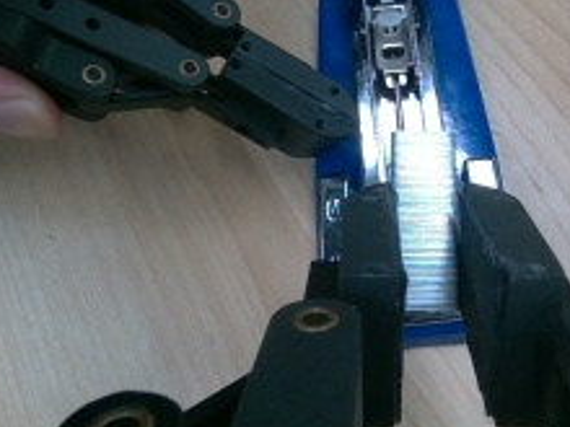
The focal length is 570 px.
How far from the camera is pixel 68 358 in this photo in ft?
0.609

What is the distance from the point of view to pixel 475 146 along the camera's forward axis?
0.541 feet

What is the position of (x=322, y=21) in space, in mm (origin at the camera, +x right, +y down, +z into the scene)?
(14, -67, 197)

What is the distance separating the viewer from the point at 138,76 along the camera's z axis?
0.145 meters

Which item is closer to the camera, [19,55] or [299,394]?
[299,394]

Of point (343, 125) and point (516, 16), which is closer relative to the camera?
point (343, 125)

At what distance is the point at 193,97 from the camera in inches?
5.91

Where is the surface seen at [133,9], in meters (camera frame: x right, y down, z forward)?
(-0.040, -0.055, 0.159)

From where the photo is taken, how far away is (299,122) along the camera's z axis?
151mm

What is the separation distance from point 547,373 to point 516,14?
16.1 centimetres

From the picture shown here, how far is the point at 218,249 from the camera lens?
18.6 cm

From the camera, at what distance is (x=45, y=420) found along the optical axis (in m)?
0.180

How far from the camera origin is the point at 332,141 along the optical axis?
0.160 m

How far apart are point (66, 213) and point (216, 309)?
6.5 cm

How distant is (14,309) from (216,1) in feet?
0.387

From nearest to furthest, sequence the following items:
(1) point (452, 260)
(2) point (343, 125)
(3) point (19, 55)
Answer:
(1) point (452, 260) → (3) point (19, 55) → (2) point (343, 125)

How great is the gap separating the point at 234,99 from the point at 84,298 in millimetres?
85

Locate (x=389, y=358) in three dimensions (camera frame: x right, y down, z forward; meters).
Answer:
(0.014, 0.020, 0.075)

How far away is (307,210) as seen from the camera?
184 millimetres

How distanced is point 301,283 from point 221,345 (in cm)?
3.0

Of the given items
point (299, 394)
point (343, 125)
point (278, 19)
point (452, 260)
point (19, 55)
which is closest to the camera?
point (299, 394)

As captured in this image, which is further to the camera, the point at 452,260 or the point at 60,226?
the point at 60,226

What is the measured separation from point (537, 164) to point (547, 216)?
0.018 metres
